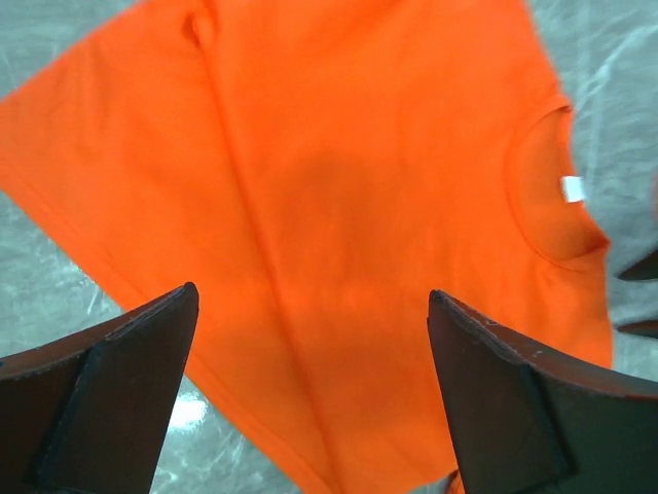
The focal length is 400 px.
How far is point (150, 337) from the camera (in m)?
0.111
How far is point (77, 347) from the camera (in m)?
0.088
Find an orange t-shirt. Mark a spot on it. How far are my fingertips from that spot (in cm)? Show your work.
Where the fingertips would meet: pixel (311, 297), depth ~ 14.9 cm
Orange t-shirt: pixel (339, 196), depth ~ 34.9 cm
Ahead = object depth - fingertip depth = 34.9 - 14.9 = 20.0 cm
Right of the fingertips ~ 1.6 cm
Down from the fingertips ~ -6.4 cm
Total distance = sqrt(ahead**2 + right**2 + down**2) = sqrt(20.0**2 + 1.6**2 + (-6.4)**2) = 21.1 cm
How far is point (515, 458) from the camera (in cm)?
8.0
